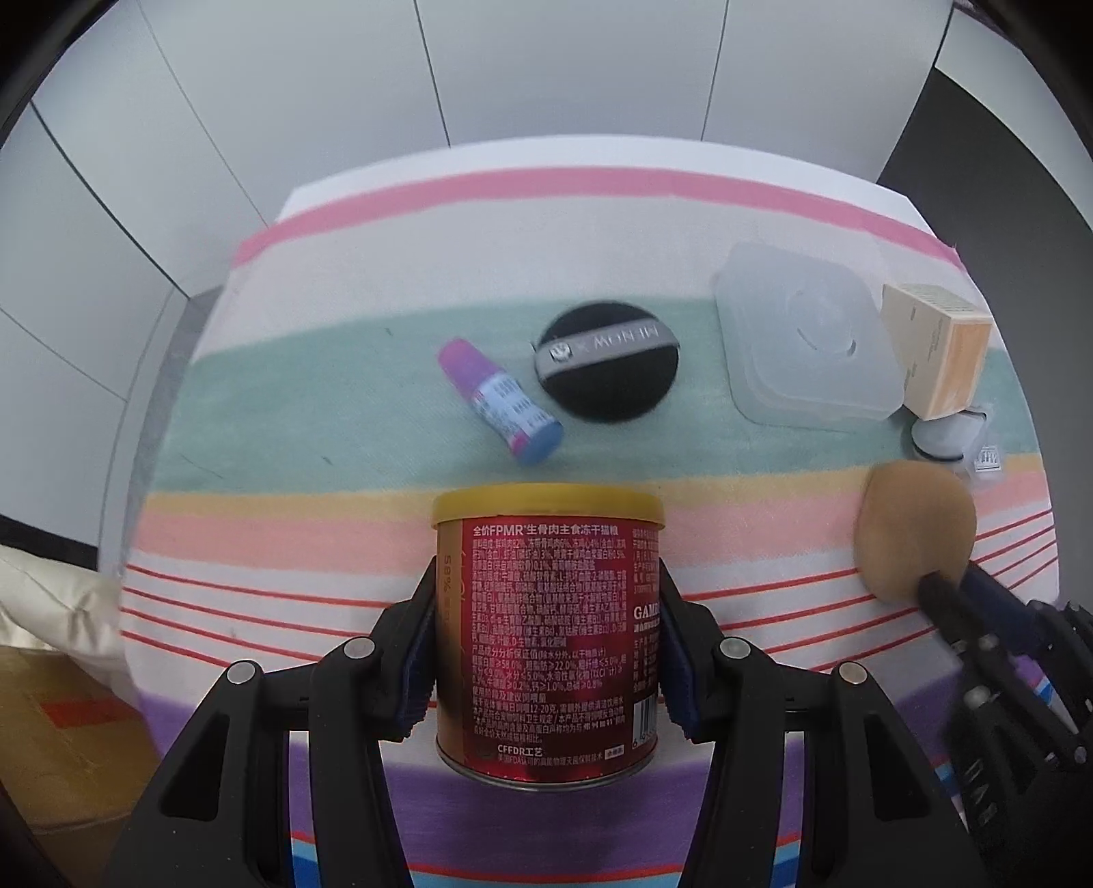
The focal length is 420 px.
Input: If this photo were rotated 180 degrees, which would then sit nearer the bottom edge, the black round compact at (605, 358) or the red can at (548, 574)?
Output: the black round compact
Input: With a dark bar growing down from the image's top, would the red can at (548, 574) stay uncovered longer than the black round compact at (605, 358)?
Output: yes
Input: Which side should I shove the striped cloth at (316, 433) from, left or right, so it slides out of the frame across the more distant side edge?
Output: left
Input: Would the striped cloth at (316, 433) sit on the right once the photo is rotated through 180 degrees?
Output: yes
